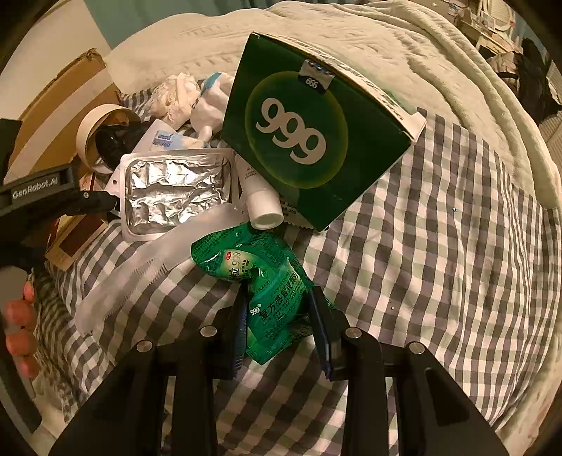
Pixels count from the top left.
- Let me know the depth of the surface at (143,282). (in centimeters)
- ~12.2 cm
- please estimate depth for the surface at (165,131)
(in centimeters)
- ~15.2 cm
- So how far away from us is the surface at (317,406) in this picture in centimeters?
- ~8.8 cm
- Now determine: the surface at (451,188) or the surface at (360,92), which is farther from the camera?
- the surface at (451,188)
